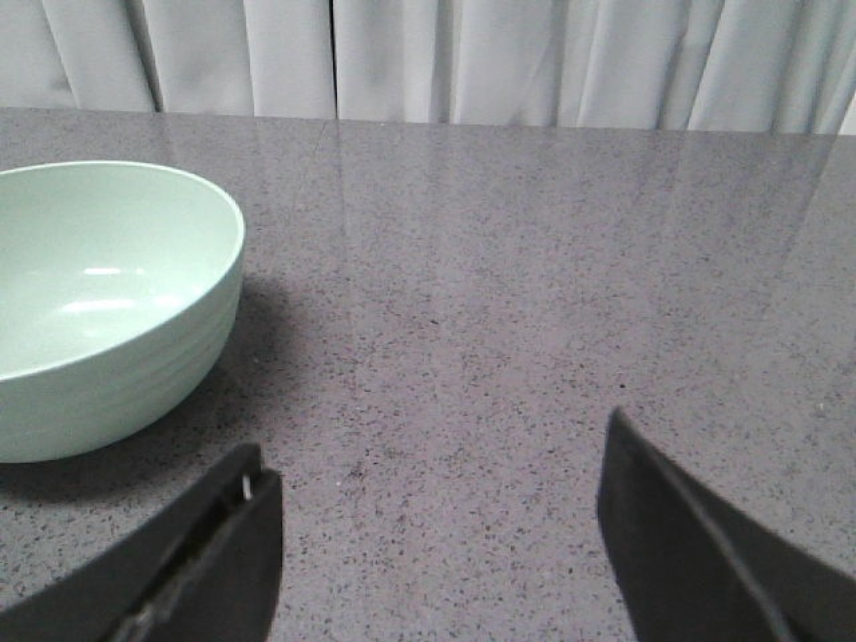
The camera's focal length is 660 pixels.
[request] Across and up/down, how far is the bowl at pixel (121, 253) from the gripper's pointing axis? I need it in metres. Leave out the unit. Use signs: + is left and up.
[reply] 0.20, -0.05
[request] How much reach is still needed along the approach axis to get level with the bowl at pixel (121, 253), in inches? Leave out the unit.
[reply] 12
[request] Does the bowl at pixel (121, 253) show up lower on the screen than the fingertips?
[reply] no
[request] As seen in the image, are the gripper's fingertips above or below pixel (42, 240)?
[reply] below
